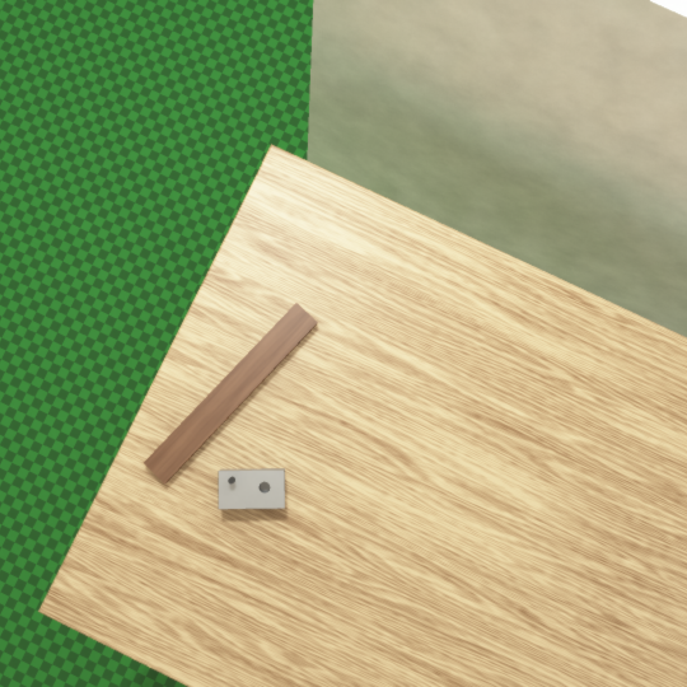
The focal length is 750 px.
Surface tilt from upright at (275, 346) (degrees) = 90
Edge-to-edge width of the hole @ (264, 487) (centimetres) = 1.2
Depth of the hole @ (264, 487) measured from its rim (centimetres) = 2.1
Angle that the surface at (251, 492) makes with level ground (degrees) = 0
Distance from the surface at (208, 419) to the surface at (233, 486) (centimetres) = 8.2
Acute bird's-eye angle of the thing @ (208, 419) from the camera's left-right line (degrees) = 47
